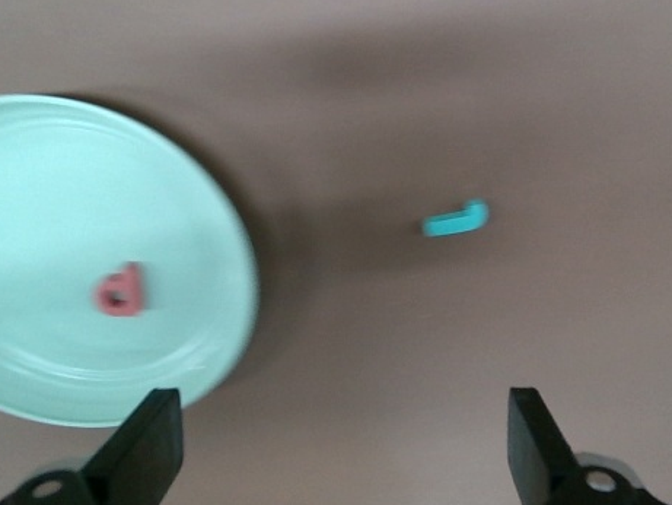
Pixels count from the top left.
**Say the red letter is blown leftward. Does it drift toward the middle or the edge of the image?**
The edge.

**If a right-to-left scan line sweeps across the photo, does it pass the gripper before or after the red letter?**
Before.

